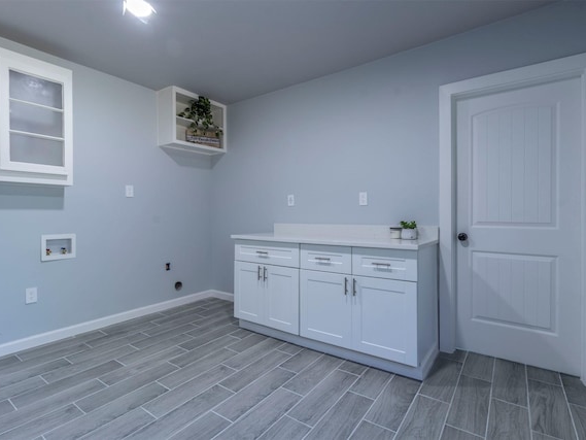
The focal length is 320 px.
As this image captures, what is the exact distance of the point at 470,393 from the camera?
6.09 feet

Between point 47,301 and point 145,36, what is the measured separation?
7.40ft

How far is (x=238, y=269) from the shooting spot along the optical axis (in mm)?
2919

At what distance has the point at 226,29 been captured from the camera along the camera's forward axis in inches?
89.1

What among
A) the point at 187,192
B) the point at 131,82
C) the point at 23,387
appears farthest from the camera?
the point at 187,192

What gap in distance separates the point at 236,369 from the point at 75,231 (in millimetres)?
1882

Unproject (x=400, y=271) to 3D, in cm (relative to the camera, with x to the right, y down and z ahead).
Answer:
(69, 33, 204)

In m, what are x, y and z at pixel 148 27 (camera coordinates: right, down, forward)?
(-1.02, -1.36, 2.23)

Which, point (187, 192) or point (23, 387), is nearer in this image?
point (23, 387)

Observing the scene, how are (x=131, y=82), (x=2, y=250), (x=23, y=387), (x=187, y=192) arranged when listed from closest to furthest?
(x=23, y=387)
(x=2, y=250)
(x=131, y=82)
(x=187, y=192)

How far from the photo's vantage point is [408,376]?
204 centimetres

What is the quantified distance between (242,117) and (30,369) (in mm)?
2955

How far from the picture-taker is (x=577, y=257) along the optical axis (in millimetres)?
2015

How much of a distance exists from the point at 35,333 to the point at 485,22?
411 centimetres

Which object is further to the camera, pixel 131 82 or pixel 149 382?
pixel 131 82

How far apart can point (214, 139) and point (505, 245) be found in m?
3.02

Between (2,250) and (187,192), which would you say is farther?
(187,192)

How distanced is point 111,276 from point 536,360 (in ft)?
11.6

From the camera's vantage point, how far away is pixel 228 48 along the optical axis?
8.31 feet

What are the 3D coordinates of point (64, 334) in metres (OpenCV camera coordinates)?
(-1.95, 0.98, 2.69)

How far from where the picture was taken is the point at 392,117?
104 inches

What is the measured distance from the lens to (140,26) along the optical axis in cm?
222

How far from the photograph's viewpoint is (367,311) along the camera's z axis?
2.17 m
